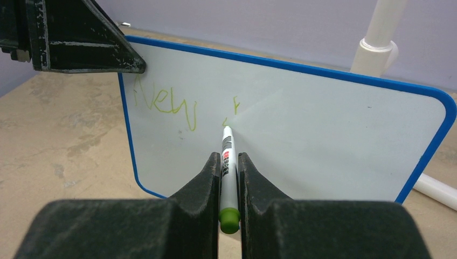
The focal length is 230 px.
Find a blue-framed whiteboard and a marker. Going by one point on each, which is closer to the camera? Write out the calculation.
Blue-framed whiteboard: pixel (340, 132), depth ~ 18.8 cm
Marker: pixel (229, 212), depth ~ 10.2 cm
Comparison: 10.2 < 18.8
Closer: marker
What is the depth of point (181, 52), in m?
0.211
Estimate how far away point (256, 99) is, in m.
0.204
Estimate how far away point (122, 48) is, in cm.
20.9
